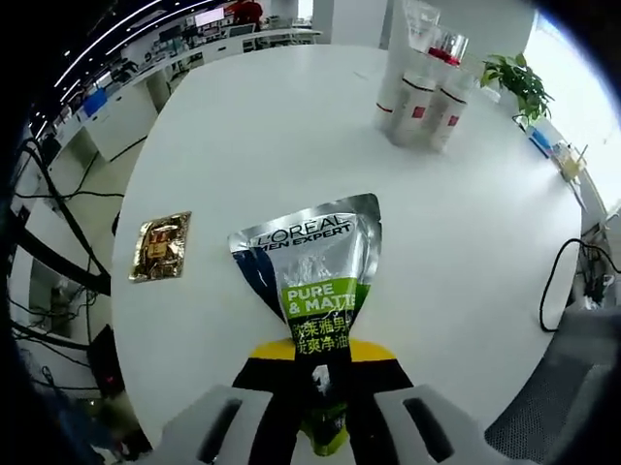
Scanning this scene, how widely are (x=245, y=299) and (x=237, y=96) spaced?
0.339m

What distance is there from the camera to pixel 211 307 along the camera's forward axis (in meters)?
0.124

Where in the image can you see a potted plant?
(514,77)

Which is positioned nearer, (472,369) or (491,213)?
(472,369)

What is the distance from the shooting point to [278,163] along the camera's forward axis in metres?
0.185

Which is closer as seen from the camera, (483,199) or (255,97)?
(483,199)

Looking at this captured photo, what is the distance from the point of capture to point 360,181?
0.178 m

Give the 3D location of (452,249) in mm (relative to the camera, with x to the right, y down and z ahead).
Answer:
(115, 4, 152)

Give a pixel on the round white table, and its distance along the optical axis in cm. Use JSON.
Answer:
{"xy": [280, 126], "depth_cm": 21.5}

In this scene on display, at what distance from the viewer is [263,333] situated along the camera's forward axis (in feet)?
0.390

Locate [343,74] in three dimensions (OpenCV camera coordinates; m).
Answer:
(0.052, -0.371, 0.328)

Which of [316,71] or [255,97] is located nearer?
[255,97]

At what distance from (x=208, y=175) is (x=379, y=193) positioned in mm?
168

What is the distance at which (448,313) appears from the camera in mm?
128

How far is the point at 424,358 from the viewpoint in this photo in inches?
4.49

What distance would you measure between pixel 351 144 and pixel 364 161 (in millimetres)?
29

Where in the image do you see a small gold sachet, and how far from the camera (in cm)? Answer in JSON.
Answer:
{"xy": [160, 247], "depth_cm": 14.0}

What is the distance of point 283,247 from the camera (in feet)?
0.387

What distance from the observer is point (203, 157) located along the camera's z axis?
190mm

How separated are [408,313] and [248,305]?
4.33 inches
